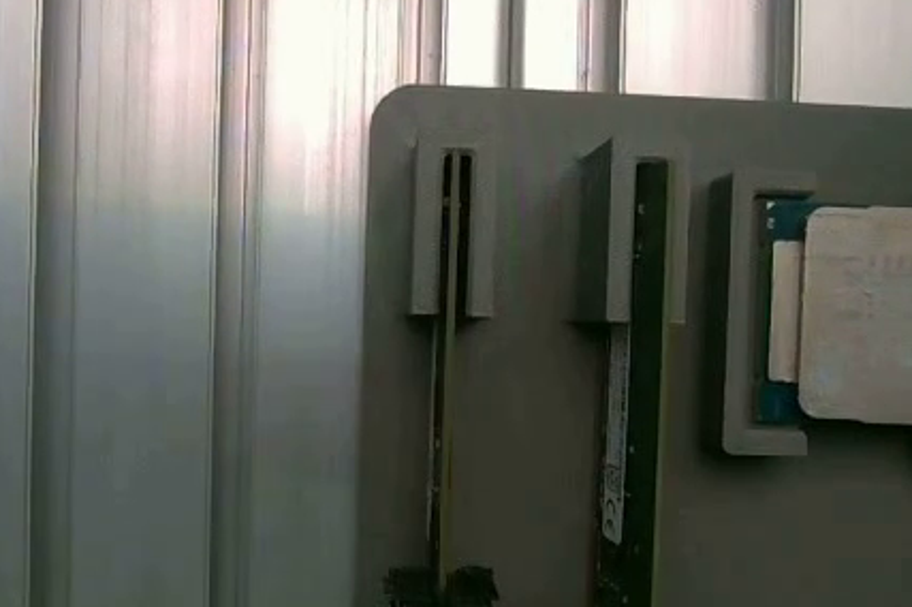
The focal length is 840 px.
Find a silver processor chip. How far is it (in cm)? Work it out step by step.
Position in the image: (889, 315)
Edge pixels: (895, 424), (904, 208)
Apparent size = sqrt((904 - 895)^2 + (424 - 208)^2) = 216 px
Actual size ≈ 4.3 cm
Distance from the camera = focal length * actual size / apparent size = 840 * 4.3 / 216 = 16.7 cm
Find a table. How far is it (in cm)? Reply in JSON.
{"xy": [26, 343], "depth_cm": 18.3}
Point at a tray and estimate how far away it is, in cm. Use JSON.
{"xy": [539, 514], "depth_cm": 17.8}
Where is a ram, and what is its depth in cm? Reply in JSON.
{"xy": [443, 360], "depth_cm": 16.4}
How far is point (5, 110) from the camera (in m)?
0.183
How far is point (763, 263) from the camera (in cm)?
16.9
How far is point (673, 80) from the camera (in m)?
0.186
